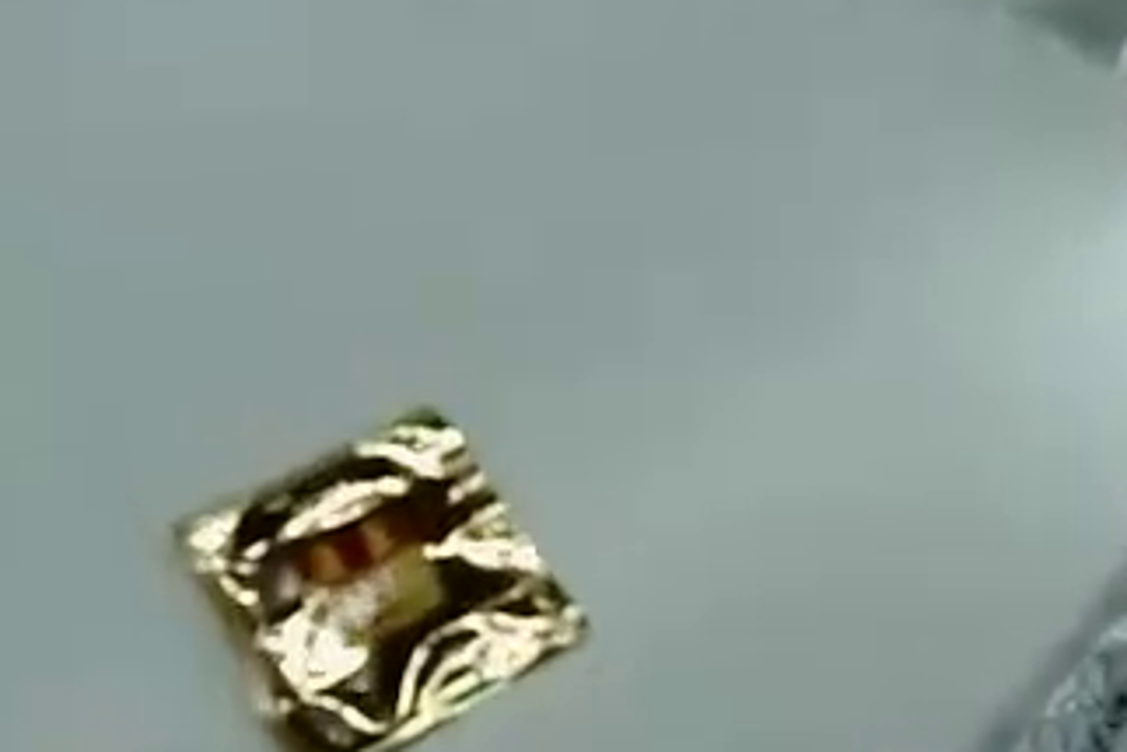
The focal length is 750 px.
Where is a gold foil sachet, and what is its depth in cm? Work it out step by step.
Location: (379, 585)
Opposite edges: (247, 660), (516, 526)
Span in pixels = sqrt((516 - 247)^2 + (660 - 526)^2) = 301 px
Physical span: about 6.1 cm
Depth = focal length * physical span / span in pixels = 750 * 6.1 / 301 = 15.2 cm
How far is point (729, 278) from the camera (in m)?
0.201
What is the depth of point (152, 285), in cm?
18.5
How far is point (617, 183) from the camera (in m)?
0.222
